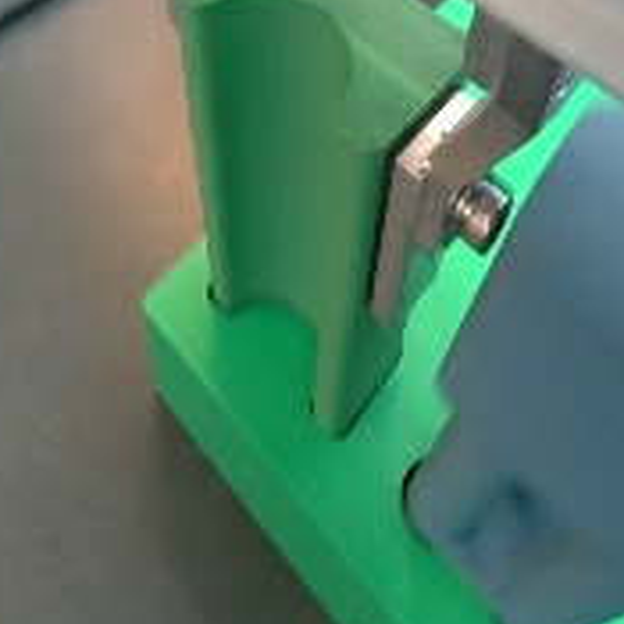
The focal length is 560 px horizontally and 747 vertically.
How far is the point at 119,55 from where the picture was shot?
1.007 ft

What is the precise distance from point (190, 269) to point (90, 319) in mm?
70

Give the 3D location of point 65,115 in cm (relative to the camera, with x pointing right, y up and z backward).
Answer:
(-13.0, 7.8, -28.3)

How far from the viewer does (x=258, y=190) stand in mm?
166

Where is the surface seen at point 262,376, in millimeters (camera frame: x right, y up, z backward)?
(-17, -16, -183)

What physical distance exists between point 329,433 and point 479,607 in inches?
2.23

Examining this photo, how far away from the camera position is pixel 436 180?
0.107 meters

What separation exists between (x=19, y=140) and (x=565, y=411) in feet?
0.891

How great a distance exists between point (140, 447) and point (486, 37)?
0.172m

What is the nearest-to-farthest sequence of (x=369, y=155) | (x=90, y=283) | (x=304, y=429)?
(x=369, y=155), (x=304, y=429), (x=90, y=283)

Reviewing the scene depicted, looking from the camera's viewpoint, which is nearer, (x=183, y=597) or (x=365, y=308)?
(x=365, y=308)

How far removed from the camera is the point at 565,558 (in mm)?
127

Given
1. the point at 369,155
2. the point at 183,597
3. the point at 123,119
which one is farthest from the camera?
the point at 123,119

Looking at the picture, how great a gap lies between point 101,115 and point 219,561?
0.608 ft

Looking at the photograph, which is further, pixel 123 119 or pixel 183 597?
pixel 123 119

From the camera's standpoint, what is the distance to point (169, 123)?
0.955 ft

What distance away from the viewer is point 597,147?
9.5 centimetres

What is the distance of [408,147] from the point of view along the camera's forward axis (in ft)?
0.362

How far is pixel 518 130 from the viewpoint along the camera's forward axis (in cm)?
10.2

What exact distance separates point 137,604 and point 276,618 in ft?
0.163

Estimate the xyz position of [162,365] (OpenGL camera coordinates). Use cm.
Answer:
(-5.6, -1.5, -20.7)

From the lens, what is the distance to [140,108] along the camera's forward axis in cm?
29.2

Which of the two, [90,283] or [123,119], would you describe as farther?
[123,119]
